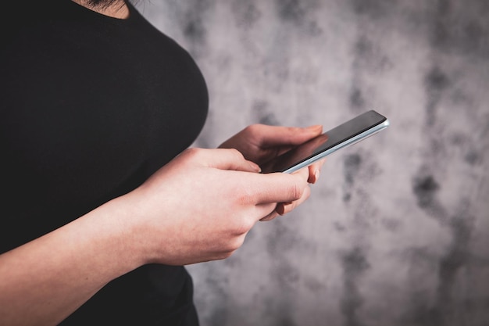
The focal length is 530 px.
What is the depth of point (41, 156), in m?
0.382
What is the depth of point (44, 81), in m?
0.385
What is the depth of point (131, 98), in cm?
42.7
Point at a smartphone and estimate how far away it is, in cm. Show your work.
Position in the image: (327, 143)
Opposite edges: (262, 171), (387, 118)
Size in the image = sqrt((387 - 262)^2 + (171 - 118)^2) = 136 px
Physical size ≈ 12.3 cm
Depth = focal length * physical size / size in the image = 530 * 12.3 / 136 = 47.9 cm
